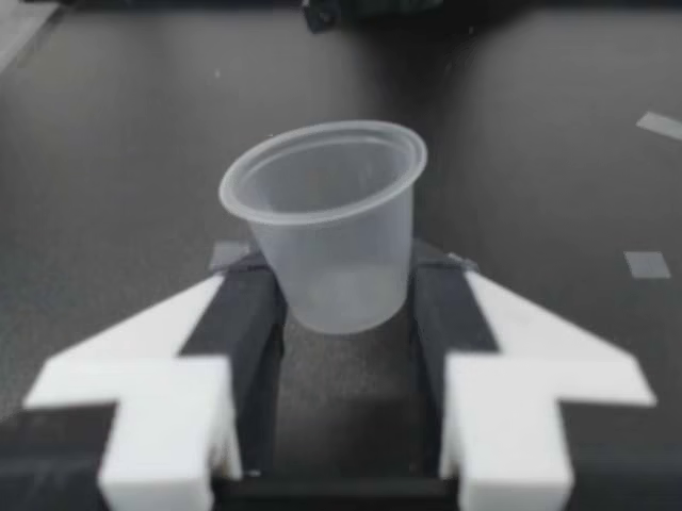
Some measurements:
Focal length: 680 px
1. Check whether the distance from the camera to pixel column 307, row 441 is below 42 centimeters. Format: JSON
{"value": true}
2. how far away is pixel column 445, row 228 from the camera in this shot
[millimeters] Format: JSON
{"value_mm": 362}
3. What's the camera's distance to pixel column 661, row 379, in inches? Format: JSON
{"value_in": 11.3}
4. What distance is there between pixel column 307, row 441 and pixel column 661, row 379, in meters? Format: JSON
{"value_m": 0.152}
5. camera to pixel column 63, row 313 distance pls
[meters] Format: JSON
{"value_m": 0.329}
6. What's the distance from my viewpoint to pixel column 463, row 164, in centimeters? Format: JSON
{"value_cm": 40.4}
